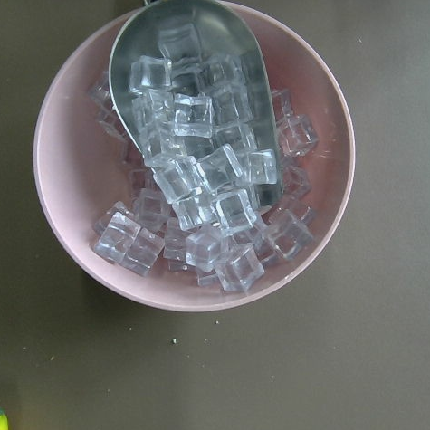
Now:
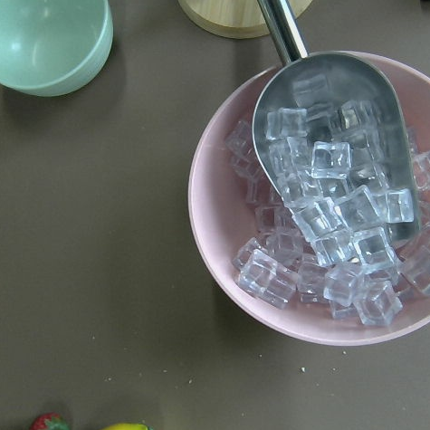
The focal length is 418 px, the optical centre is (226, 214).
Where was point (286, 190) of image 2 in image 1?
[148, 148]
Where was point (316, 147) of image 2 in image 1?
[179, 101]
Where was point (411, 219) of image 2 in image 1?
[274, 181]
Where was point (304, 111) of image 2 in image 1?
[168, 62]
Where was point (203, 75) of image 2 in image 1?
[79, 24]
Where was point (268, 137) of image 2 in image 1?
[132, 89]
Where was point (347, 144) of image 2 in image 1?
[210, 100]
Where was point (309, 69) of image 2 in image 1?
[175, 16]
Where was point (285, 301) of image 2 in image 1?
[148, 267]
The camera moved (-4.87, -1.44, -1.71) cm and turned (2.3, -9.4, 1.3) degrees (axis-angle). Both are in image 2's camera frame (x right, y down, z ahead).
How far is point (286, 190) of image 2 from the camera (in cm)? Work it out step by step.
Same point in image 1: (148, 148)
Lens distortion: small
Corrected for the turn = (148, 148) rotated by (-2.3, 9.4, -1.3) degrees = (216, 167)
Parallax in x = 216 - 286 = -70 px
Pixels from centre = 216 - 226 = -10 px
Depth = (focal length * move right - pixels from centre * move ahead) / parallax = (418 * (-4.87) - (-10) * (-1.71)) / (-70) = (-2035.66 - 17.1) / (-70) = -2052.76 / (-70) = 29.3 cm
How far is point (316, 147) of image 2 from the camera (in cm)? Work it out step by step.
Same point in image 1: (179, 101)
Lens distortion: small
Corrected for the turn = (179, 101) rotated by (-2.3, 9.4, -1.3) degrees = (246, 120)
Parallax in x = 246 - 316 = -70 px
Pixels from centre = 246 - 226 = 20 px
Depth = (focal length * move right - pixels from centre * move ahead) / parallax = (418 * (-4.87) - 20 * (-1.71)) / (-70) = (-2035.66 - (-34.2)) / (-70) = -2001.46 / (-70) = 28.6 cm
